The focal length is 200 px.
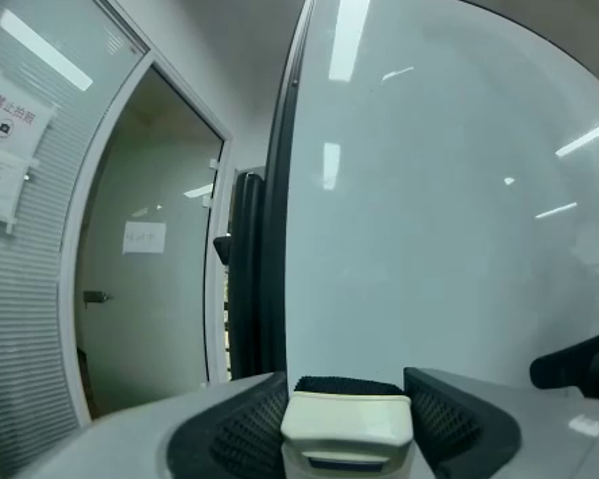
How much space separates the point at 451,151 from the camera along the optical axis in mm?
151

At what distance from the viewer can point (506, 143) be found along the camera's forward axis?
0.463ft

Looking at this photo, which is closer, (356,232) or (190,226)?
(356,232)

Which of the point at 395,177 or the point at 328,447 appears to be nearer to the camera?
the point at 328,447

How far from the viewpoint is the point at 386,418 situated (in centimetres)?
5.0

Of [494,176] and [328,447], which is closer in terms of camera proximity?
[328,447]

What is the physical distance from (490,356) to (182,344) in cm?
164.1

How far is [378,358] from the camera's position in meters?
0.122

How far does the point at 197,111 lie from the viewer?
1.377 meters

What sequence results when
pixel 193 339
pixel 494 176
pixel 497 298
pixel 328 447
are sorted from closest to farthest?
pixel 328 447, pixel 497 298, pixel 494 176, pixel 193 339

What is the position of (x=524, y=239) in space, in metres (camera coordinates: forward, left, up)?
(0.119, -0.201, 0.010)

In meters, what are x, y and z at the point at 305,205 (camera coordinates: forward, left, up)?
(0.161, -0.004, 0.026)

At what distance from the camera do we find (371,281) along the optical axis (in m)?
0.137

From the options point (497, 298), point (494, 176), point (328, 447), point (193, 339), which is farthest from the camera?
point (193, 339)

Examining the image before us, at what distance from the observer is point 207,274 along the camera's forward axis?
1.449 m

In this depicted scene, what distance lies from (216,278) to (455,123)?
5.079 feet

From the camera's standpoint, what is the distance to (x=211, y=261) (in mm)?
1474

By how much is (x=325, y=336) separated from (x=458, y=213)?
0.470ft

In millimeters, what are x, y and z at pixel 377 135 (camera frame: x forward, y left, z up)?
(167, -65, 95)

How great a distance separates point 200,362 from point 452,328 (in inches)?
67.81

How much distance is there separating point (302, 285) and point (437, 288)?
0.102 m

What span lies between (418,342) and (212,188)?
174.4 centimetres

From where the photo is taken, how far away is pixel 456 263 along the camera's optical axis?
12.6 centimetres
